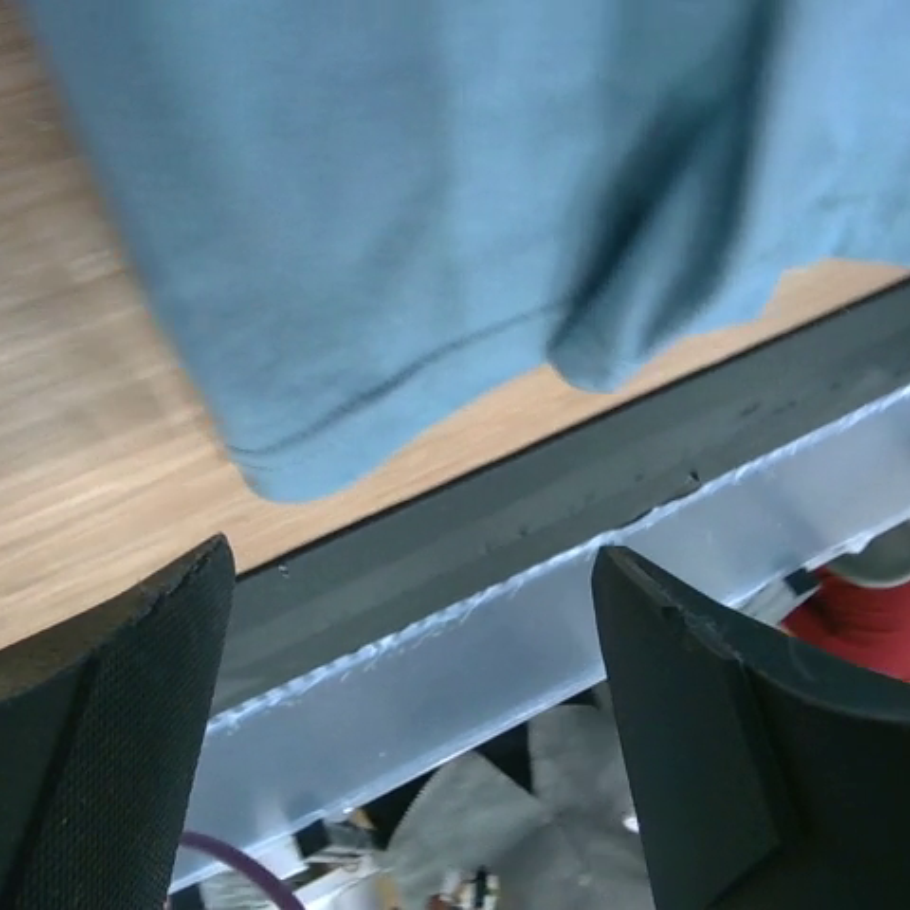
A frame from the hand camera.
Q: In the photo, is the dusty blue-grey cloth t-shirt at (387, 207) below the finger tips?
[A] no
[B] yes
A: [A]
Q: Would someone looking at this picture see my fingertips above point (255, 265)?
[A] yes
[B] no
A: [B]
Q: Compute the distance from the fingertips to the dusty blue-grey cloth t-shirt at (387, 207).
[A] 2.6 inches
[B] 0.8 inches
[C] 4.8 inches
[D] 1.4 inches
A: [A]
